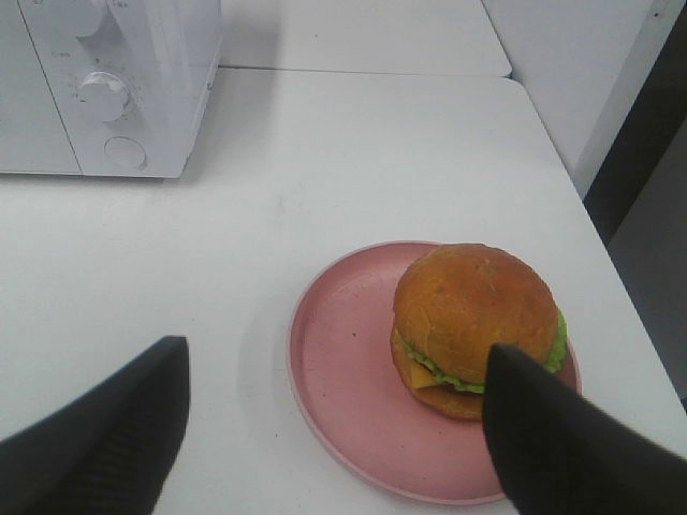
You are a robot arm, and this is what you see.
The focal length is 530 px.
Q1. How far ahead of the fingertips, along the approach axis, is the round pink plate at pixel 344,369? (Unit: millimeters) A rough figure will do.
A1. 225mm

